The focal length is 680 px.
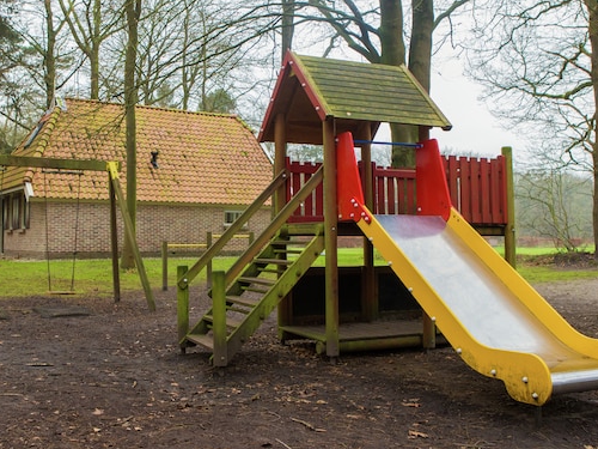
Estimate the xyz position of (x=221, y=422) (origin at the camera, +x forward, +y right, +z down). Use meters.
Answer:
(4.99, -0.57, 1.45)

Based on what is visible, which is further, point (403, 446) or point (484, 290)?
point (484, 290)

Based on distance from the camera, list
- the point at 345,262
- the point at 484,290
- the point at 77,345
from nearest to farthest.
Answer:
the point at 484,290
the point at 77,345
the point at 345,262

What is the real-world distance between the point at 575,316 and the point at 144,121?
20894 mm

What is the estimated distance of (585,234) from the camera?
27646 millimetres

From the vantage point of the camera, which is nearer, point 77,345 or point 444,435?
point 444,435

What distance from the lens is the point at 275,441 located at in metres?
4.52

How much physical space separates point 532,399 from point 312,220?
447 centimetres

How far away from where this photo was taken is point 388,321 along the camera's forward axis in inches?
361

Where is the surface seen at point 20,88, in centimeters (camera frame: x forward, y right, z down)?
(2646, -1117, -548)

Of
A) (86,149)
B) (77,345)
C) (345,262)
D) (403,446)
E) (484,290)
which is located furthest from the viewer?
(86,149)

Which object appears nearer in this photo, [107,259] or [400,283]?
[400,283]

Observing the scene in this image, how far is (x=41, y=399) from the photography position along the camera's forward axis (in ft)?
18.2

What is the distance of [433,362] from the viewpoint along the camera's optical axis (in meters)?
7.45

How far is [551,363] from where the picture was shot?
5279mm

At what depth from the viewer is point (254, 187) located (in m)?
28.0

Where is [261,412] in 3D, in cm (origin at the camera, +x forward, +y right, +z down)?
(530, -30, 146)

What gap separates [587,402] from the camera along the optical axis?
5.63 metres

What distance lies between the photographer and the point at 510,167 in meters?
8.84

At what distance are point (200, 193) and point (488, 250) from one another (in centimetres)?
2023

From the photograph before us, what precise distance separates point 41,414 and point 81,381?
3.68ft

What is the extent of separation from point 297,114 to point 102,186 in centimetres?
1673

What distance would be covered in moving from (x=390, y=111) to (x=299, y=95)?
1489 millimetres
